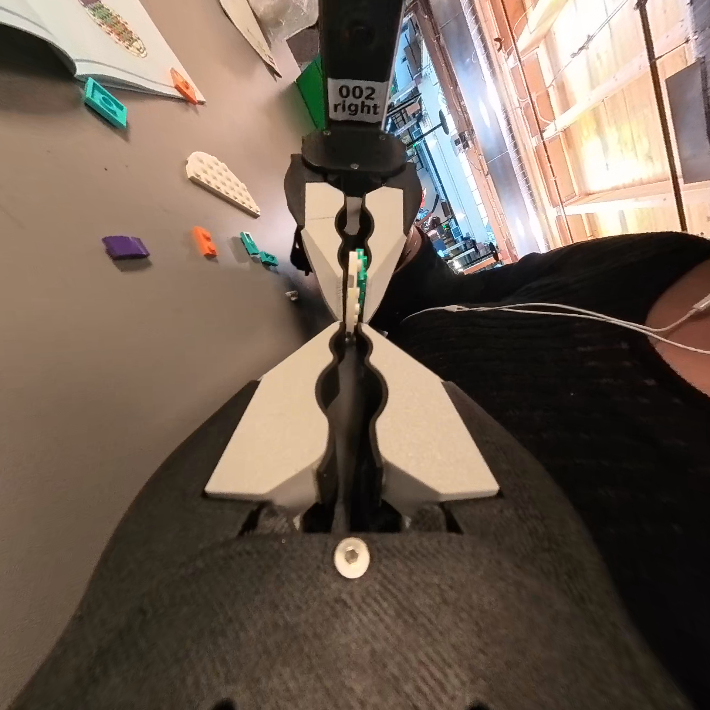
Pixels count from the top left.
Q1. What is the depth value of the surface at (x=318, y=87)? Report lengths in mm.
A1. 582 millimetres

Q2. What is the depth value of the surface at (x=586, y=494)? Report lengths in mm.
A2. 143 millimetres

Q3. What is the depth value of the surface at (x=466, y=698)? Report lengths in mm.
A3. 37 millimetres

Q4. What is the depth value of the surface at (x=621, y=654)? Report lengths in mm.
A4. 43 millimetres

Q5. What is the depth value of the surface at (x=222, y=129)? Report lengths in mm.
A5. 247 millimetres

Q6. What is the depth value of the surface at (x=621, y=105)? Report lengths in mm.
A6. 3417 millimetres

